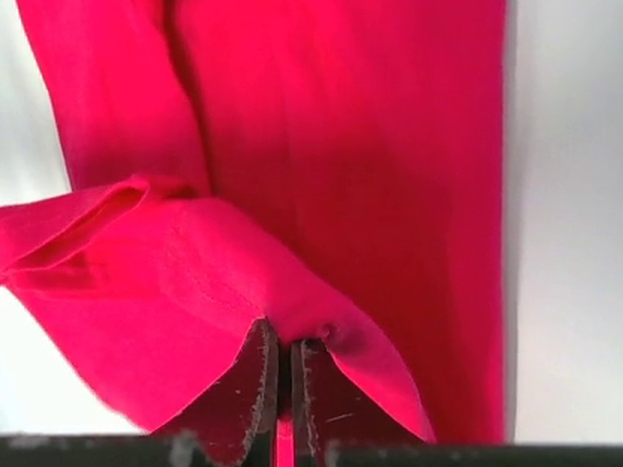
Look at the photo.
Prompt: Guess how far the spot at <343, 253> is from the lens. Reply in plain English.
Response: Roughly 22.3 centimetres from the viewpoint.

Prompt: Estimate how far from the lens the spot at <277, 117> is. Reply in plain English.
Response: 24.4 centimetres or so.

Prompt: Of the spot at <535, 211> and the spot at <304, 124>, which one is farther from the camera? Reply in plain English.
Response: My answer is the spot at <304, 124>.

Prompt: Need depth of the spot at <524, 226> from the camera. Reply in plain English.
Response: Close to 19.5 centimetres.

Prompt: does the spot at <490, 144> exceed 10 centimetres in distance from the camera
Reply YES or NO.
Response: YES

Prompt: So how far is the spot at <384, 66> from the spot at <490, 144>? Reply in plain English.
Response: The distance is about 4.6 centimetres.

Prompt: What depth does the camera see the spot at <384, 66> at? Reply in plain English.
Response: It's roughly 21.1 centimetres from the lens.

